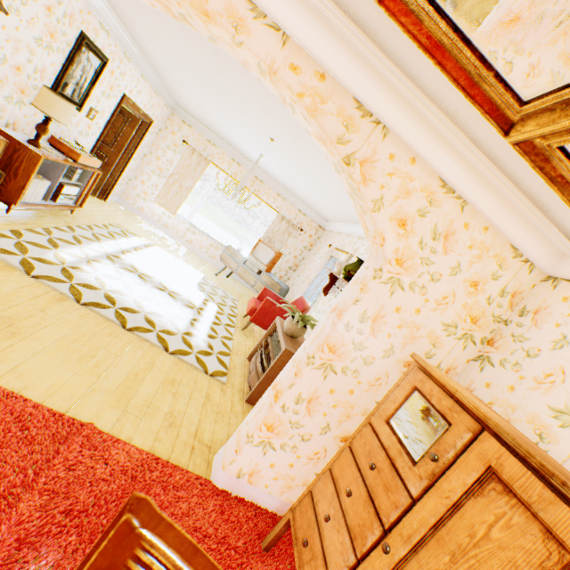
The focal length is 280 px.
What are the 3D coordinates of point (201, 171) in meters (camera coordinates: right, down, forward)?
(-2.37, -3.24, 8.12)

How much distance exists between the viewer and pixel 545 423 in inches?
67.4

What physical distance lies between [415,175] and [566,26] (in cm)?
96

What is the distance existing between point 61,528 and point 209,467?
3.77 feet

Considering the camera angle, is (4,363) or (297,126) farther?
(297,126)

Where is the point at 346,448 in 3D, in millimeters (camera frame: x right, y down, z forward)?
(423, 1133, 1977)

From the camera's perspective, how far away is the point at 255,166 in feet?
15.8

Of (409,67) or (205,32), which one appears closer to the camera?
(409,67)

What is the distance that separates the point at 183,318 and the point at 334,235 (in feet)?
15.7

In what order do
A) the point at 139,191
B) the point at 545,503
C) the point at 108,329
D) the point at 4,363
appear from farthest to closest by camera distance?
the point at 139,191 > the point at 108,329 > the point at 4,363 > the point at 545,503

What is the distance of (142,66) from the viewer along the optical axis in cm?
553

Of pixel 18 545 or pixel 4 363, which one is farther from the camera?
pixel 4 363

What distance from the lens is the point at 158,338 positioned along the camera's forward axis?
3.62m

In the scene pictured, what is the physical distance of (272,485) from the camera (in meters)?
2.45

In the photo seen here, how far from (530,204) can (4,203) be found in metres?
5.93

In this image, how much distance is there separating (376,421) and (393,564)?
0.70 m

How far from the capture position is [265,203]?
853cm

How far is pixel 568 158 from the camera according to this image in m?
1.44

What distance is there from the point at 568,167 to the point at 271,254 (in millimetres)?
6463

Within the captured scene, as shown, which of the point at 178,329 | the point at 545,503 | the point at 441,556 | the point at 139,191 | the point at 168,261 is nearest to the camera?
the point at 545,503

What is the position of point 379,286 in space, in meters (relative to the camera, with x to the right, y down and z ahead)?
(0.70, 0.01, 2.11)

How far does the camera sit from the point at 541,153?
5.01ft

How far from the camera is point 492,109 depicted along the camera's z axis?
4.81 feet
